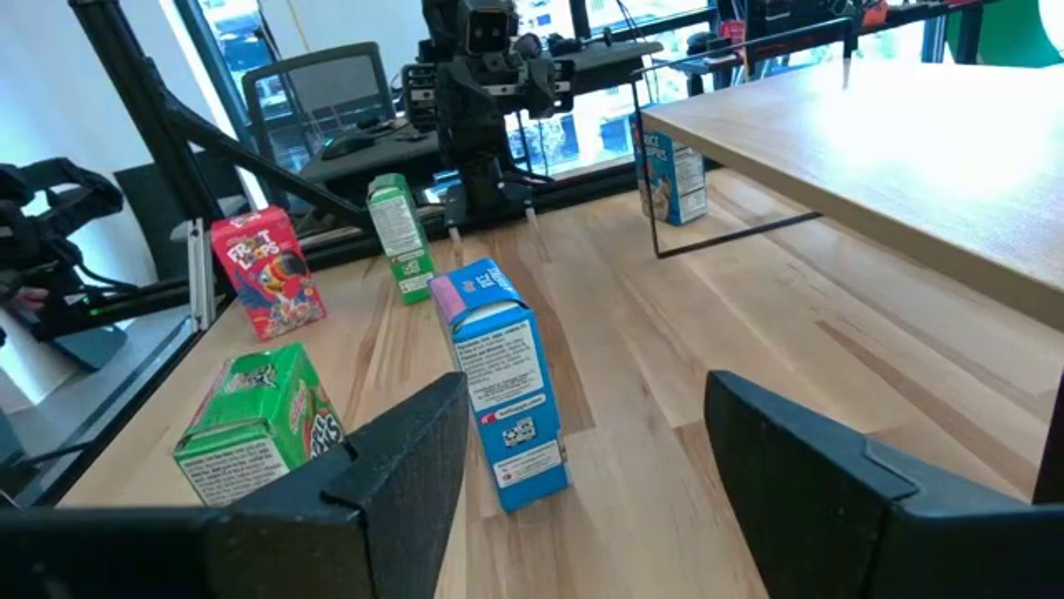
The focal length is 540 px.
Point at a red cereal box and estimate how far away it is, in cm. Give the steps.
Location: (253, 238)
Edge pixels: (243, 214), (290, 328)
Span in the image = √((290 − 243)² + (328 − 214)²) = 123 px
Actual span ≈ 12.9 cm
Depth = focal length × actual span / span in the image = 540 × 12.9 / 123 = 56.6 cm
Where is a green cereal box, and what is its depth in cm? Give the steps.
Location: (393, 215)
Edge pixels: (381, 175), (422, 298)
Span in the image = √((422 − 381)² + (298 − 175)²) = 130 px
Actual span ≈ 13.6 cm
Depth = focal length × actual span / span in the image = 540 × 13.6 / 130 = 56.5 cm
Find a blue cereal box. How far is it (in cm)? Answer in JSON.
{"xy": [674, 192], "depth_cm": 58.4}
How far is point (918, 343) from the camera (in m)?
0.354
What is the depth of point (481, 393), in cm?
26.5
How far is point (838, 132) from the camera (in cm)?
30.8
